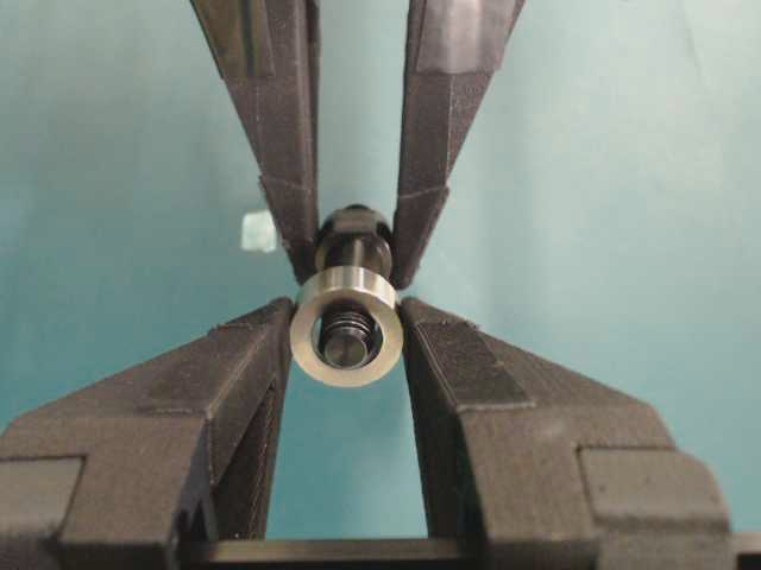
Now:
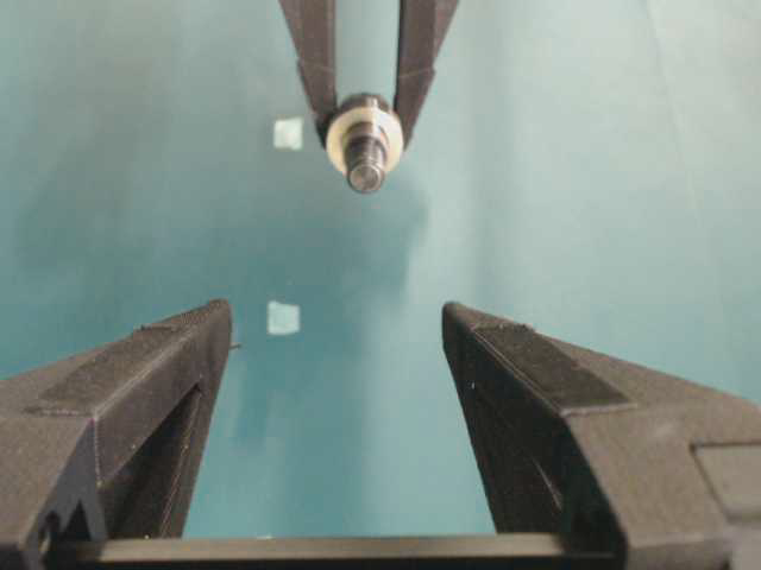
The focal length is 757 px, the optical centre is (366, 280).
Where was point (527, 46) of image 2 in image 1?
[561, 103]
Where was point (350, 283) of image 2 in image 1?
[340, 441]
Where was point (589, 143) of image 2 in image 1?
[641, 233]
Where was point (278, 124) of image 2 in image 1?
[248, 217]
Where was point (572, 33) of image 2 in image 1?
[616, 84]
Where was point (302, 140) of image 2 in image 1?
[279, 239]
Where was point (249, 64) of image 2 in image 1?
[212, 135]
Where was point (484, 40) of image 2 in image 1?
[508, 96]
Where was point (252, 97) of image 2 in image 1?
[216, 181]
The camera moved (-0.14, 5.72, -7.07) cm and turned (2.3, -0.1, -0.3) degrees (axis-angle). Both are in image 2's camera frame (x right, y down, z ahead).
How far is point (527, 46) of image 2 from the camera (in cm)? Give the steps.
Match in image 1: (561, 103)
Lens distortion: small
Without the rotation = (561, 103) rotated by (-2.3, 0.1, 0.3) degrees = (562, 136)
Disparity in y = 136 - 46 = 90 px
Pixels from centre = 136 - 280 = -144 px
Depth = (focal length · move down - pixels from centre · move ahead) / disparity = (757 · 5.72 - (-144) · (-7.07)) / 90 = (4330.04 - 1018.08) / 90 = 3311.96 / 90 = 36.8 cm
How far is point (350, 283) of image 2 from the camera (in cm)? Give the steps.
Match in image 1: (340, 441)
Lens distortion: small
Without the rotation = (340, 441) rotated by (-2.3, 0.1, 0.3) degrees = (340, 473)
Disparity in y = 473 - 283 = 190 px
Pixels from centre = 473 - 280 = 193 px
Depth = (focal length · move down - pixels from centre · move ahead) / disparity = (757 · 5.72 - 193 · (-7.07)) / 190 = (4330.04 - (-1364.51)) / 190 = 5694.55 / 190 = 30.0 cm
